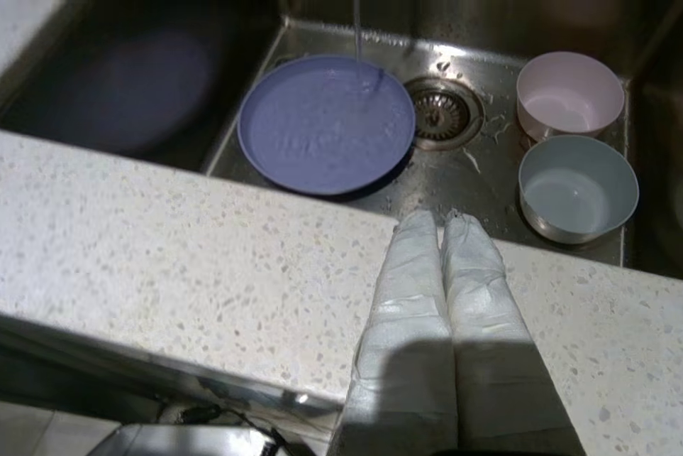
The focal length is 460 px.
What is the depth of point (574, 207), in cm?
50.7
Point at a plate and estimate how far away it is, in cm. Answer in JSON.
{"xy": [326, 123], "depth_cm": 54.4}
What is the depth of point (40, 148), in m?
0.269
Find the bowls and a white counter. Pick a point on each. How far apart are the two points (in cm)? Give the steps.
Bowls: at (578, 187), depth ≈ 51.6 cm
White counter: at (151, 256), depth ≈ 24.1 cm
Difference in the image plane ≈ 34.5 cm
Depth difference = 51.6 - 24.1 = 27.5 cm
Total distance = √(difference in the image plane² + depth difference²) = √(34.5² + 27.5²) = 44.1 cm
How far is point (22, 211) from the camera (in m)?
0.251
